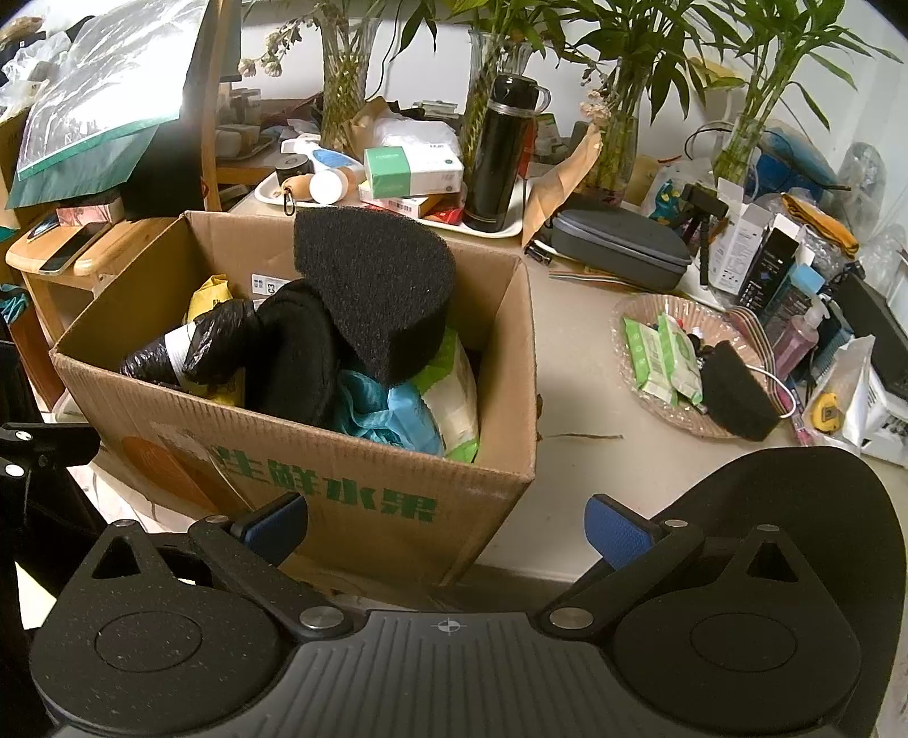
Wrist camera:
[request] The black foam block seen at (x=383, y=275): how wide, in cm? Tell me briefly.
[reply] The black foam block seen at (x=383, y=275) is approximately 7.4 cm in width.
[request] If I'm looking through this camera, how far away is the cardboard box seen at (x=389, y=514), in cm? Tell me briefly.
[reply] Measured from the camera, the cardboard box seen at (x=389, y=514) is 19.6 cm away.
